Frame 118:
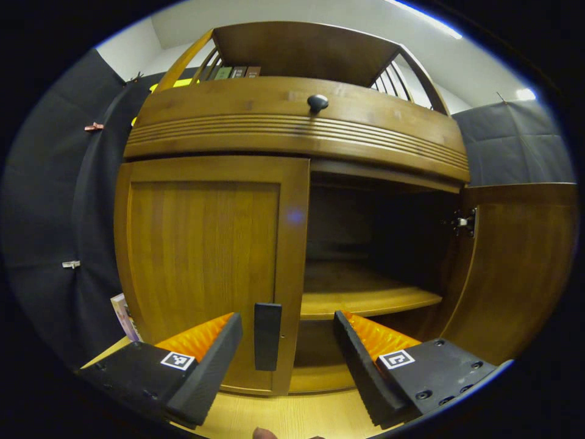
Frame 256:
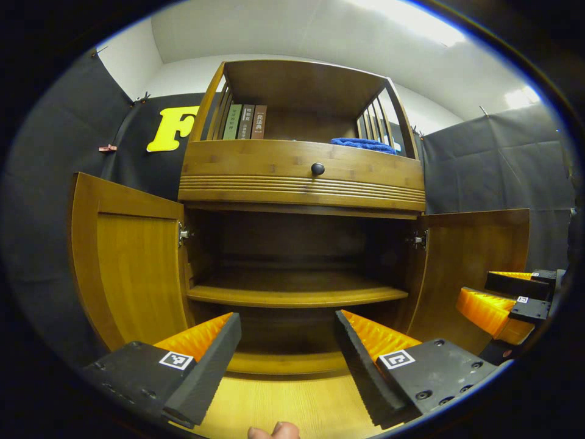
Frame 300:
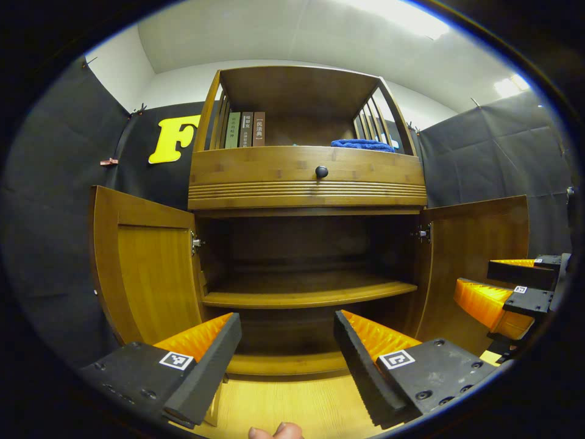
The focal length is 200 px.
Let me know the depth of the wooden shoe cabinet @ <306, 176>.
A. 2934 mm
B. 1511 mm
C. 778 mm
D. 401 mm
D

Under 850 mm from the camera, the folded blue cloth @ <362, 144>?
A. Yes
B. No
A

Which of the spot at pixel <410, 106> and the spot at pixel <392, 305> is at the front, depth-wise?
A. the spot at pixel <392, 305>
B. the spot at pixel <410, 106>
A

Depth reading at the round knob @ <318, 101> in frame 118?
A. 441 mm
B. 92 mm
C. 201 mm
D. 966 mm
C

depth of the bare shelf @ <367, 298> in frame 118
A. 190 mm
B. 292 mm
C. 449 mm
B

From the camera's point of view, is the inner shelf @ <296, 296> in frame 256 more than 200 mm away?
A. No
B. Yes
B

